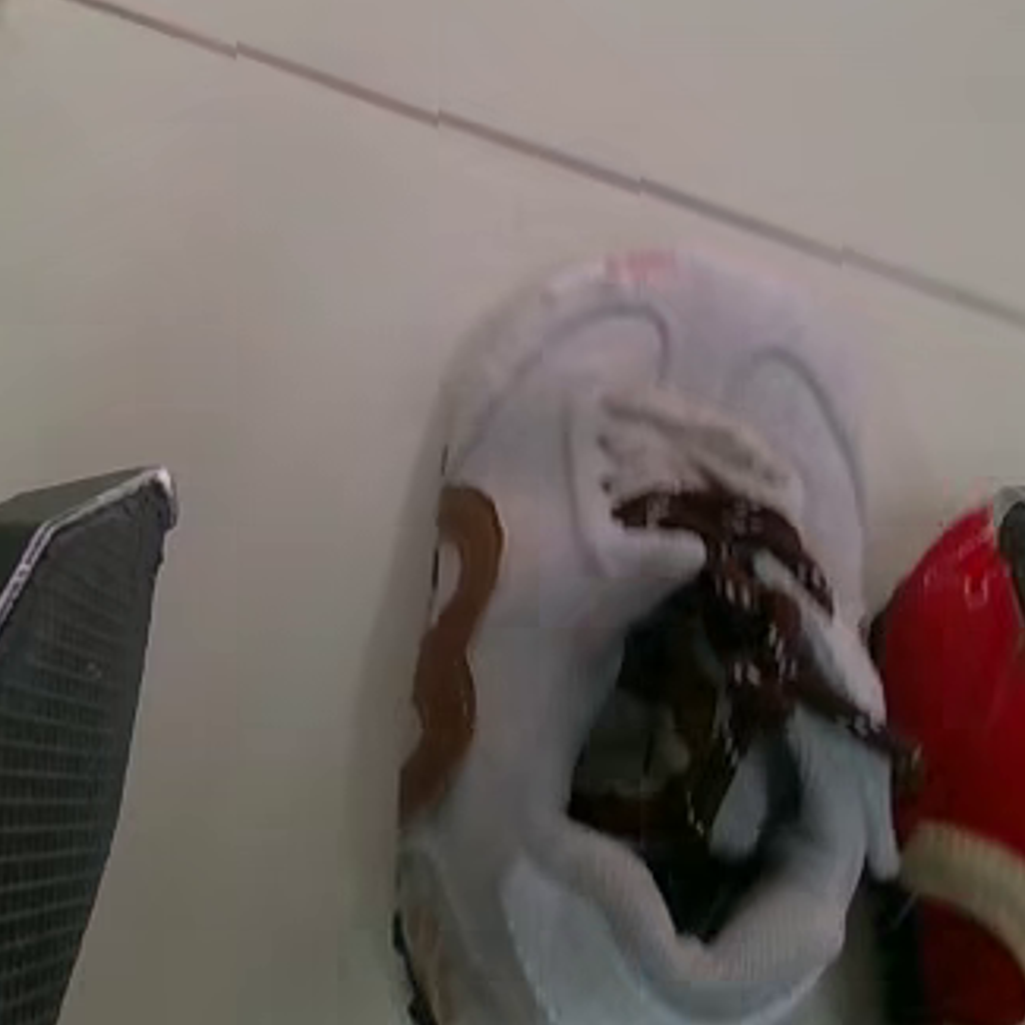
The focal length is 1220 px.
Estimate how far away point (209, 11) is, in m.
0.290
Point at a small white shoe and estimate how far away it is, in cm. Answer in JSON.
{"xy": [660, 380], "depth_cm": 21.3}
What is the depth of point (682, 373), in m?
0.218
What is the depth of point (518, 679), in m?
0.160
